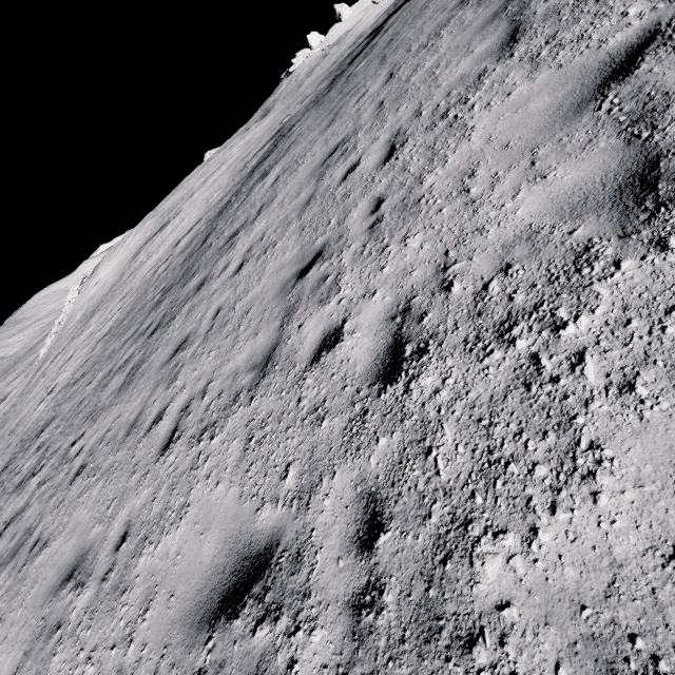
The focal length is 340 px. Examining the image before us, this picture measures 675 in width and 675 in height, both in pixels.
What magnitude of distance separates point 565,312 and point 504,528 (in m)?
1.46

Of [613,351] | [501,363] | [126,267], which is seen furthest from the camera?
[126,267]

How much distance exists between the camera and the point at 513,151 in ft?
11.8

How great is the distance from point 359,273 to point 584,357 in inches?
106

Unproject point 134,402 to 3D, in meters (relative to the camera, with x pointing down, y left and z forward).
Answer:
(1.46, 4.58, 7.61)

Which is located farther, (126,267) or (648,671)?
(126,267)

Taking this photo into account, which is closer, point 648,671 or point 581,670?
point 648,671

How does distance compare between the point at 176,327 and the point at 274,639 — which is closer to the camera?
the point at 274,639

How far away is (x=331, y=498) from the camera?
9.08ft

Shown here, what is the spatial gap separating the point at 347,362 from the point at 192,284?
323 inches

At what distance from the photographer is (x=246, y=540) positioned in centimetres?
313

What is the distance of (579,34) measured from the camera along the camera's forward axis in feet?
12.8

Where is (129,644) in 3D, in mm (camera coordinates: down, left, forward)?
(3108, 2106, 3412)

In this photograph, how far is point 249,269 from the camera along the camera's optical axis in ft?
24.1

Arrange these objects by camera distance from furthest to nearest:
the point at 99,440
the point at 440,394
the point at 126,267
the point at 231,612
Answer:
the point at 126,267
the point at 99,440
the point at 231,612
the point at 440,394

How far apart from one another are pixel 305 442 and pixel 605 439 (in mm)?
2364

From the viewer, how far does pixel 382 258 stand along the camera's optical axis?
412 cm

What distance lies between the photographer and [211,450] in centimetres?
436

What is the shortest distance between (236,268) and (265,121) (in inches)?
1242

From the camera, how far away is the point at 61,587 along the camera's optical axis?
5031mm

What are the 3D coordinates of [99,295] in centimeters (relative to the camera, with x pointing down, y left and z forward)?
(-358, 2041, 2897)

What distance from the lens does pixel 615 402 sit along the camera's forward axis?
1882 mm

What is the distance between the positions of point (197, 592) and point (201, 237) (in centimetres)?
1281
